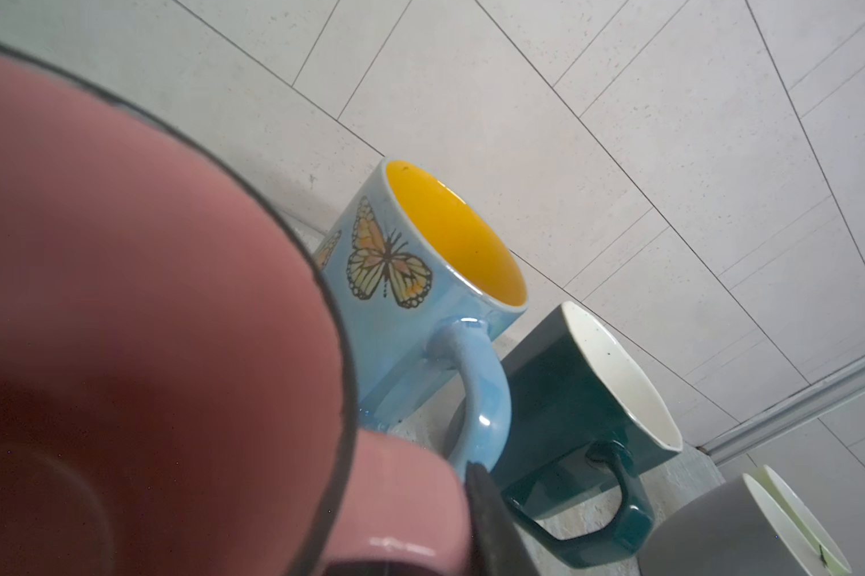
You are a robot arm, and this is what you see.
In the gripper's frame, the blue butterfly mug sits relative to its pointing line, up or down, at 3cm up.
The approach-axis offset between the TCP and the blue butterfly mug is 5cm.
